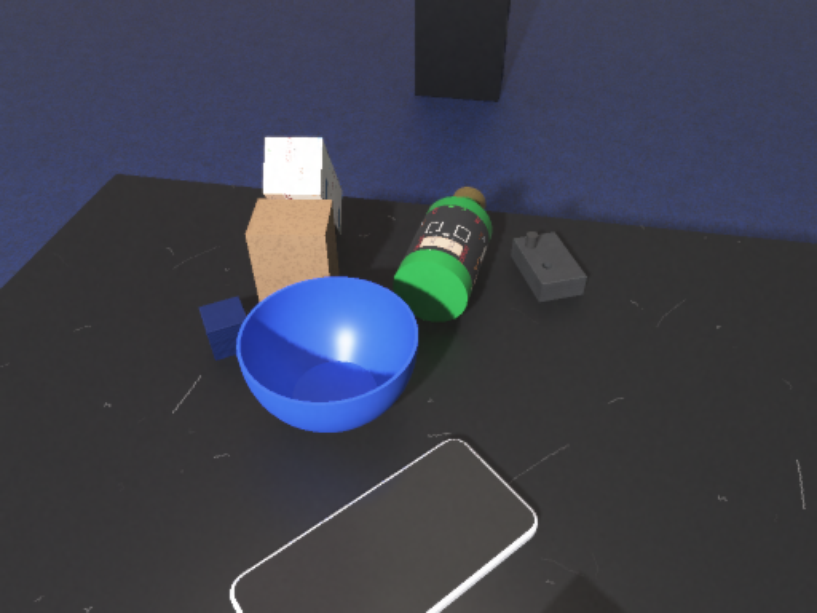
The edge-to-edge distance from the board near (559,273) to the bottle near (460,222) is 0.8 in.
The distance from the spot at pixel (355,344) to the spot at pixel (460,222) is 5.0 in.
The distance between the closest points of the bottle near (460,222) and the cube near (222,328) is 4.3 in.
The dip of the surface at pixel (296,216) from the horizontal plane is 0 degrees.
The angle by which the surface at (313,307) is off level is 75 degrees.
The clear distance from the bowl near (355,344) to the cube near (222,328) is 1.1 in.
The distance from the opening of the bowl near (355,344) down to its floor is 2.2 in.
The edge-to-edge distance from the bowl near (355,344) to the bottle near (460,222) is 1.5 in.
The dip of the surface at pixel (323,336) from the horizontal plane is 53 degrees.
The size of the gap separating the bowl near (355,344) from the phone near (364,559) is 1.3 in.
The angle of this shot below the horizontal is 42 degrees.
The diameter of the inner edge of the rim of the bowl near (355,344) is 4.2 in.
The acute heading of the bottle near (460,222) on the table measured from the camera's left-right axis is 73 degrees.
